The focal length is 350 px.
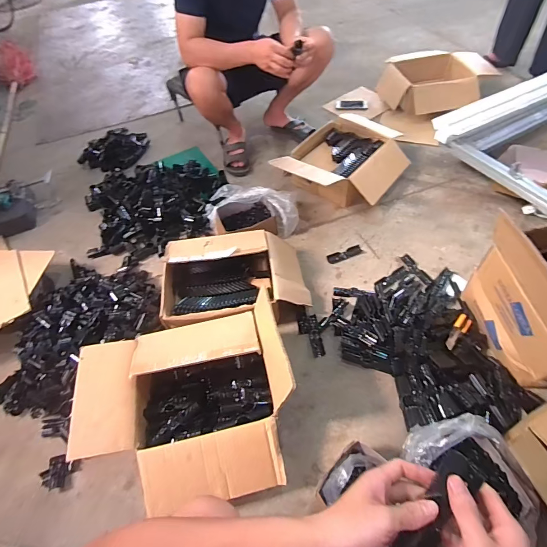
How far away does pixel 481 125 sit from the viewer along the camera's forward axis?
1291 mm

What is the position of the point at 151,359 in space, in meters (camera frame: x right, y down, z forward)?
(-0.291, 0.204, 0.835)

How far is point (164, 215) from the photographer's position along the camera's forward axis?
1275 mm

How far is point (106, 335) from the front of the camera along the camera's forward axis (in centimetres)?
96.7

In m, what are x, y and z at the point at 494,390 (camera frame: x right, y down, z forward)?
(0.547, 0.290, 0.868)

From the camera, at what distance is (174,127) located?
1.788 meters

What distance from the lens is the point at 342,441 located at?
866 millimetres

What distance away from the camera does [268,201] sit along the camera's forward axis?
49.01 inches

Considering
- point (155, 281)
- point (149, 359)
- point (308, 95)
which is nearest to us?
point (149, 359)

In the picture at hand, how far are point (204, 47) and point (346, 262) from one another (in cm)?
87.2

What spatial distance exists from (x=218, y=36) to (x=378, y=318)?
121.4 centimetres

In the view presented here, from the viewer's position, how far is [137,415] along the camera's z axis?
795 mm

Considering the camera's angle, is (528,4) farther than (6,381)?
Yes

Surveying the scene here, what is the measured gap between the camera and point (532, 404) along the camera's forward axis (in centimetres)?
85.6

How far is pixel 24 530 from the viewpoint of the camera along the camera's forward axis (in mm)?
763

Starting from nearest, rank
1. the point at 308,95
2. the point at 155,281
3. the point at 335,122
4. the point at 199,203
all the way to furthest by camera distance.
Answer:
1. the point at 155,281
2. the point at 199,203
3. the point at 335,122
4. the point at 308,95

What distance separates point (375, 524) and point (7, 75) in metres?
2.831

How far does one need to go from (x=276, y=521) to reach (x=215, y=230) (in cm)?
104.0

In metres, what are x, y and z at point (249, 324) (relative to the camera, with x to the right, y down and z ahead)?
(-0.061, 0.130, 0.889)

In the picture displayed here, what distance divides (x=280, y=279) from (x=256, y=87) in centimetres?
90.6

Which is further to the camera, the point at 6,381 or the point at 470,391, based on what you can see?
the point at 6,381

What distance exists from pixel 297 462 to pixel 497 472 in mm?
431

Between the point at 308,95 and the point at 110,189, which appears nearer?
the point at 110,189
